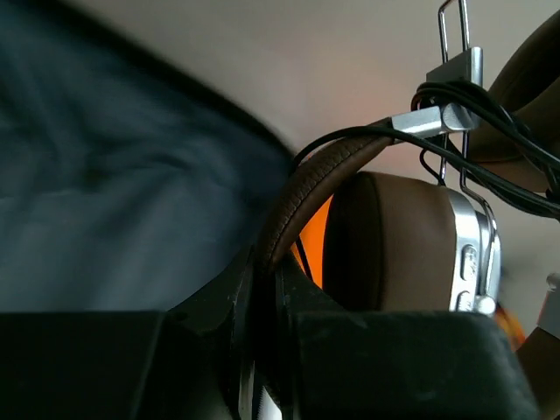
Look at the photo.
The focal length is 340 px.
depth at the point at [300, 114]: 50.4 centimeters
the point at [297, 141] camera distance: 55.4 centimeters
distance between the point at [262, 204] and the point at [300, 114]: 17.1 centimeters
